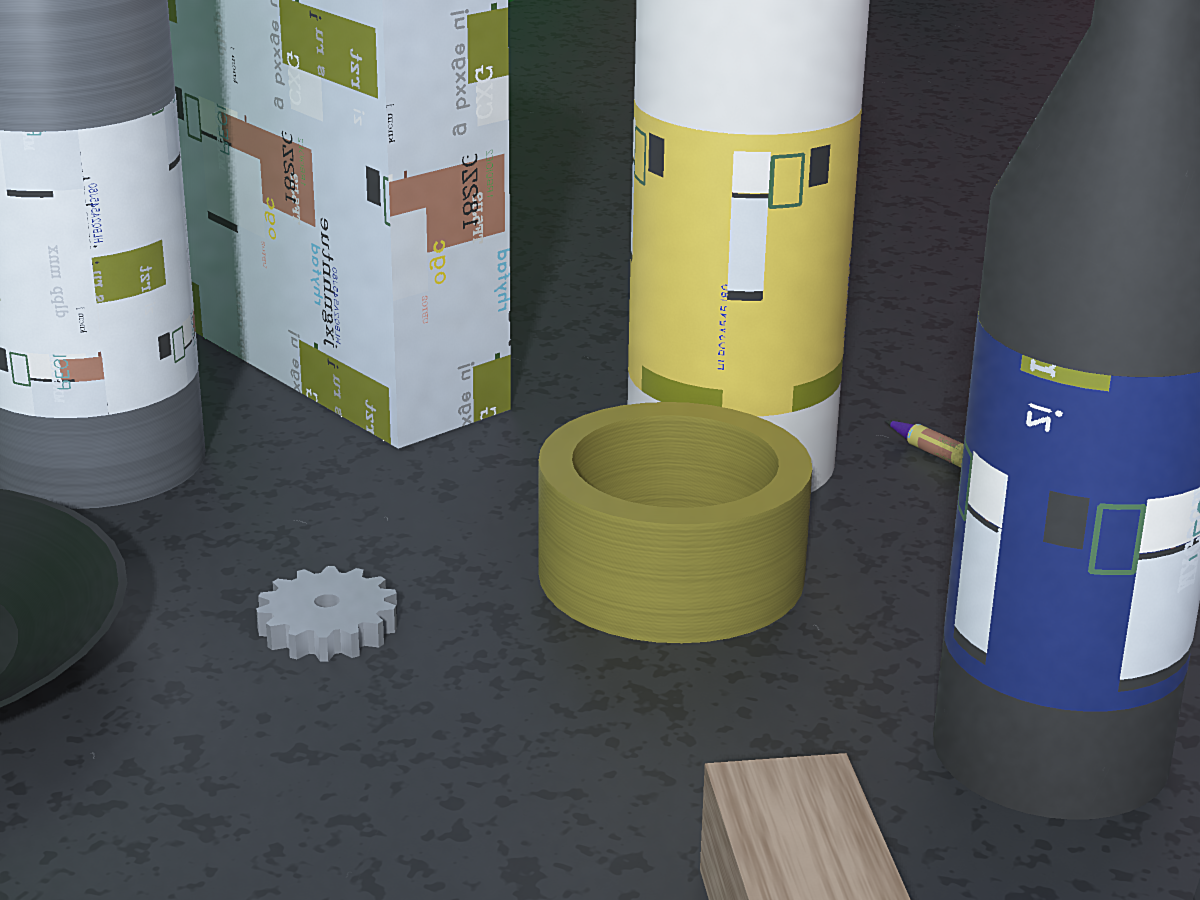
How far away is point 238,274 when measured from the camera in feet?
2.924

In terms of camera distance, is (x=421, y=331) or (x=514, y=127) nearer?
(x=421, y=331)

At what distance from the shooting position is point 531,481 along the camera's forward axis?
2.643 feet

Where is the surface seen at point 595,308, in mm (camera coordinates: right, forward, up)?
(-2, 976, 71)

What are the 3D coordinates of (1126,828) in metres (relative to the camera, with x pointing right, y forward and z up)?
(0.162, 0.601, -0.117)

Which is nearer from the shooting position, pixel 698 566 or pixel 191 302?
pixel 698 566

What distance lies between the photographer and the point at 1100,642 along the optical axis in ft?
1.892

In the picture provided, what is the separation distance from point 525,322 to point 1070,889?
0.463 m

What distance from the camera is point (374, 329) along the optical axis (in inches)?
32.15

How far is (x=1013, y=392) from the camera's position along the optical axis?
558mm

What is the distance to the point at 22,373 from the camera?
2.477 feet

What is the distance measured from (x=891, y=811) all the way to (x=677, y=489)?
7.69 inches

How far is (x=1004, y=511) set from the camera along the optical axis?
574 millimetres

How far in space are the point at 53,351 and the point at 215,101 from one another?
167 mm

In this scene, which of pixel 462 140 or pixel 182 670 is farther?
pixel 462 140

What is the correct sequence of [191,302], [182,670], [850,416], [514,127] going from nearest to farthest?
[182,670] < [191,302] < [850,416] < [514,127]

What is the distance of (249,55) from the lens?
2.722 ft

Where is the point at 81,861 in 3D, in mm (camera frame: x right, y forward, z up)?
(-154, 580, -122)

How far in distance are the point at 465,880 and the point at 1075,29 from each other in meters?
1.105

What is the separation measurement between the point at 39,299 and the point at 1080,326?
1.312 feet

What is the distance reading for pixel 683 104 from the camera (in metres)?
0.724

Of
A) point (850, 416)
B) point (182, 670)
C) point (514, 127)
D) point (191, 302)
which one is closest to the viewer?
point (182, 670)

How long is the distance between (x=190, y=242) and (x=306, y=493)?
0.184 metres
